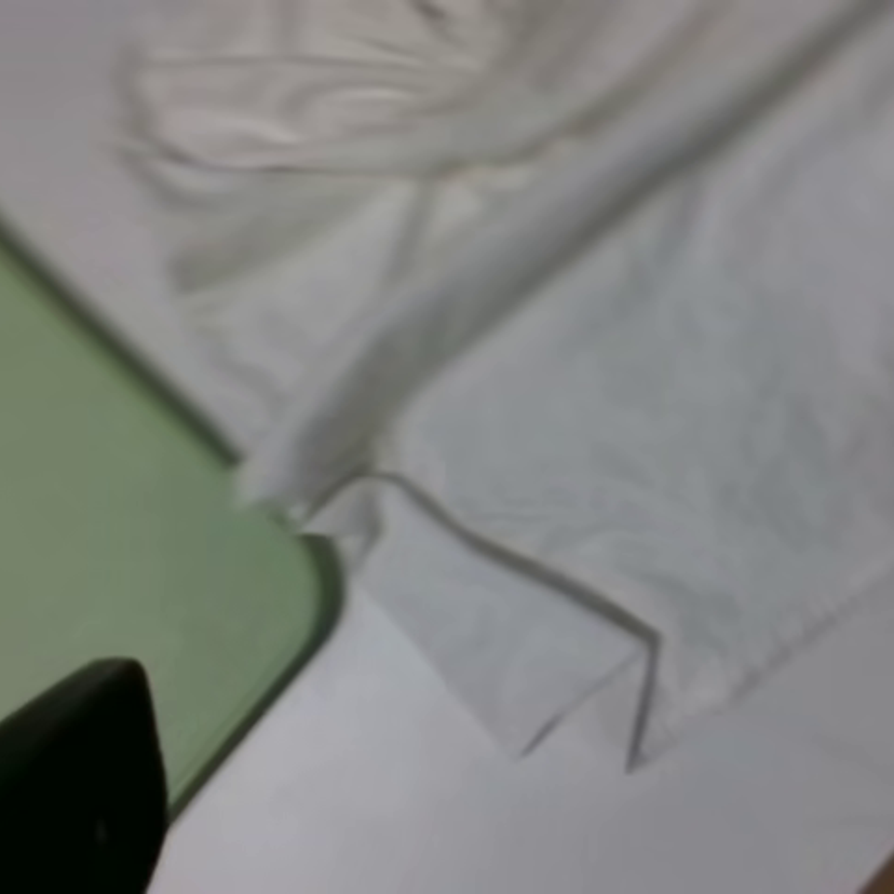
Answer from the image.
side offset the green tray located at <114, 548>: 18.3 cm left
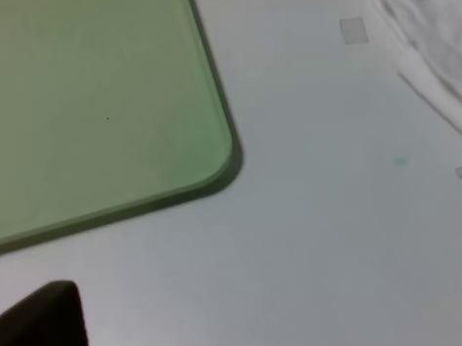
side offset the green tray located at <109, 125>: 14.4 cm left
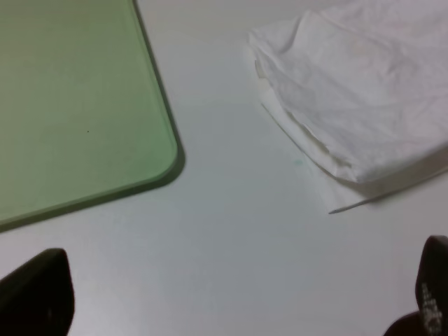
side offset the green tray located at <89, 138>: 14.3 cm left
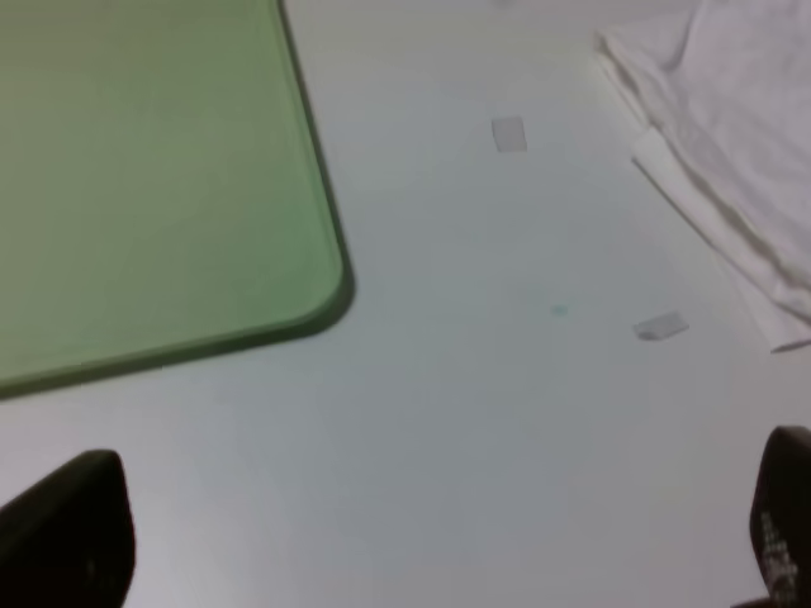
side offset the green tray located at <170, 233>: 13.8 cm left
